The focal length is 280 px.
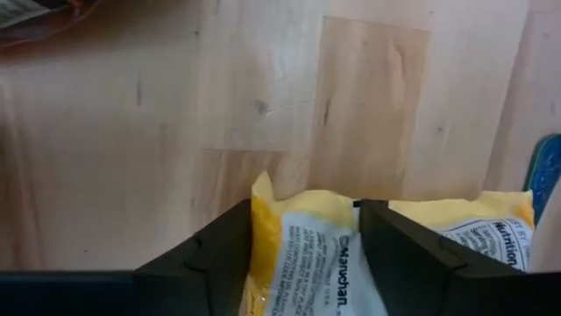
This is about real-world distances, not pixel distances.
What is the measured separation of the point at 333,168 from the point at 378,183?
0.068 ft

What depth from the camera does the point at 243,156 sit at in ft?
0.321

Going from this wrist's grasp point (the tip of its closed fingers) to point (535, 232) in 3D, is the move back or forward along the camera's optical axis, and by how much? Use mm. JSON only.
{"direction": "forward", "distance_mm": 32}

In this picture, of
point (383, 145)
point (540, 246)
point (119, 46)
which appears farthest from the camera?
point (540, 246)

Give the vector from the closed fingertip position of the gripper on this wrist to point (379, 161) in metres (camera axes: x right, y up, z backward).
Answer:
(0.027, 0.019, -0.001)

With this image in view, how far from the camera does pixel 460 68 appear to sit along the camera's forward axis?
10.8 cm

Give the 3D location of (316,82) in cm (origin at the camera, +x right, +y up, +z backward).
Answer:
(1.1, 2.7, -9.7)

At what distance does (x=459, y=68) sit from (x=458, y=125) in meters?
0.023

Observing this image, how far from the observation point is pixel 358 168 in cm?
10.9

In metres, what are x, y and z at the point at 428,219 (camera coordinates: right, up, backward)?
(0.054, -0.022, -0.104)

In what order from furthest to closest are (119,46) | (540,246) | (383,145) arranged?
1. (540,246)
2. (383,145)
3. (119,46)

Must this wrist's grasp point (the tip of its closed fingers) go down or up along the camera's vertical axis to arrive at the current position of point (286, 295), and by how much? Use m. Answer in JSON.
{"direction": "down", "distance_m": 0.023}

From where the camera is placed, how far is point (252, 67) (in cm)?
9.1

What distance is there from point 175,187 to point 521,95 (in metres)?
0.143

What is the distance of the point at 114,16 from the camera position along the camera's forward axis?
0.257 feet

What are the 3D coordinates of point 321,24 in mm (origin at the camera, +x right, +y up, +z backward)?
(12, 44, -92)

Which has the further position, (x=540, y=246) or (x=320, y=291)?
(x=540, y=246)

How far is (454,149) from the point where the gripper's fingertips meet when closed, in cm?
6.6

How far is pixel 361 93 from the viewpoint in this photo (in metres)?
0.102

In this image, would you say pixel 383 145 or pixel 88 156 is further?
pixel 383 145

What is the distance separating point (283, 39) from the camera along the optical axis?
0.091m

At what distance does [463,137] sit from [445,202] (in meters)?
0.029

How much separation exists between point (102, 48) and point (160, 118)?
2.4 cm

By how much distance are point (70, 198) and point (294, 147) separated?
0.242ft

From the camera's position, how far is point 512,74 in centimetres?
11.4

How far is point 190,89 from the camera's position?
3.47 inches

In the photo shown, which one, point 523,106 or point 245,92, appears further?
point 523,106
